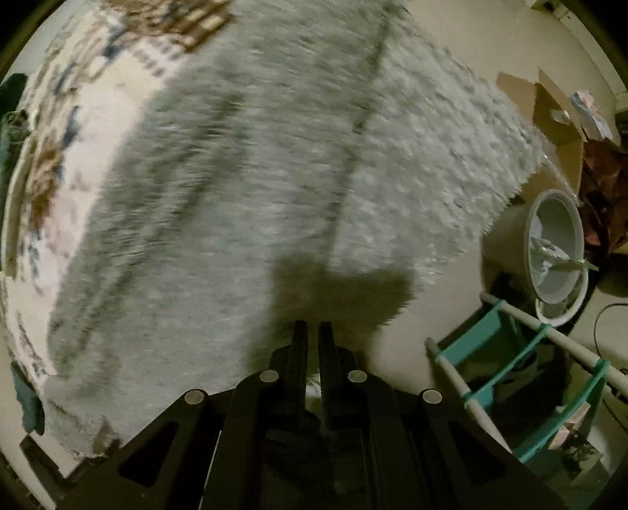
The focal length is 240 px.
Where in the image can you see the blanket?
(51, 156)

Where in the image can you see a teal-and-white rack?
(510, 353)

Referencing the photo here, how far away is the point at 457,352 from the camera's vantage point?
0.553 m

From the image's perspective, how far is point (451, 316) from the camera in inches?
22.34

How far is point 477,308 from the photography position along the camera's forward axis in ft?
1.860

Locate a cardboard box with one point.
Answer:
(550,114)

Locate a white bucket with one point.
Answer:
(557, 251)
